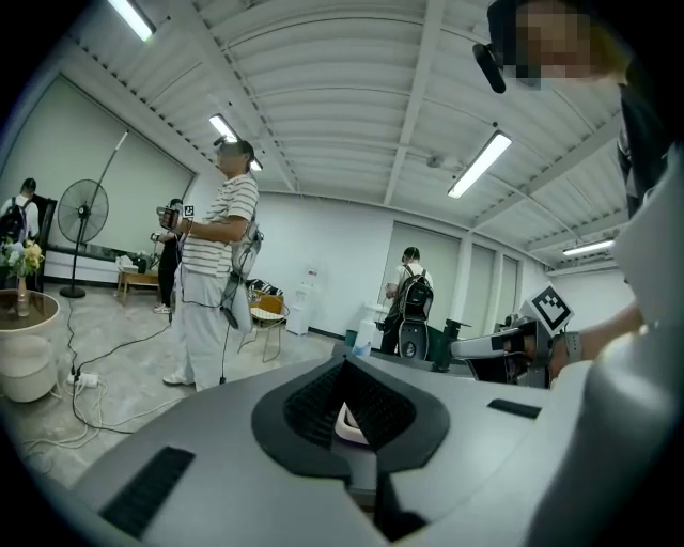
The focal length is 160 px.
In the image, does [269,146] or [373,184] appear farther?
[373,184]

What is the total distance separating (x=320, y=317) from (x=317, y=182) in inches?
110.10

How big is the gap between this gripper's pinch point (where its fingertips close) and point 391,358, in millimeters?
555

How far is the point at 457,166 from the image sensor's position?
4.940 feet

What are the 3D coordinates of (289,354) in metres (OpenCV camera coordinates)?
(-0.691, 1.058, 1.947)

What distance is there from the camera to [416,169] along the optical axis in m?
2.06

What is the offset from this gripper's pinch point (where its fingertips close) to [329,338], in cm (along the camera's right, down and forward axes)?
(-23.3, 117.9, 286.7)

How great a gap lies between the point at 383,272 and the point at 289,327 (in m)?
2.04

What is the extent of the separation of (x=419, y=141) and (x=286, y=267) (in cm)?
310.7

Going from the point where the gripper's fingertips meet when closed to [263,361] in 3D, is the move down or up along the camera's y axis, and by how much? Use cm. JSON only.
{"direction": "down", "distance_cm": 93.2}

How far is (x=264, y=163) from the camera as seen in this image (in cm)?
268.2

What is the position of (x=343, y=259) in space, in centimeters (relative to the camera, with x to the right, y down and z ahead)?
(4.4, -30.6, 316.8)

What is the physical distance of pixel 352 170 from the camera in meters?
2.49

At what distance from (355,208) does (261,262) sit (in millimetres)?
2327

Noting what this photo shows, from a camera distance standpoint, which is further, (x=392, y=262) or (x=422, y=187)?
(x=392, y=262)

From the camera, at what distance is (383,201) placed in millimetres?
3004

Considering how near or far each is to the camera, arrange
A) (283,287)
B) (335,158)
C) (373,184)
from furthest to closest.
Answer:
(283,287) > (373,184) > (335,158)

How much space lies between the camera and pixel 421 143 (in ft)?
5.22

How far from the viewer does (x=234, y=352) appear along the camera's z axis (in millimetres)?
1537

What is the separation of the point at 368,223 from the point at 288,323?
2478 mm

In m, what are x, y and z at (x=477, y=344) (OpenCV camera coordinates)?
(0.176, 0.091, 0.162)

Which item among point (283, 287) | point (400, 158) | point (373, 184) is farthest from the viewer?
point (283, 287)

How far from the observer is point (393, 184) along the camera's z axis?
7.642 feet

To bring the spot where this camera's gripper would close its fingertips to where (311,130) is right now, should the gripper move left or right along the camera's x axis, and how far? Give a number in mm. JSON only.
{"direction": "left", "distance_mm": 425}

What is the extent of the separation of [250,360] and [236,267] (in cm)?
124.6

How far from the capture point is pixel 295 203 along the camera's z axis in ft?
11.00

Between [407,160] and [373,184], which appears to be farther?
[373,184]
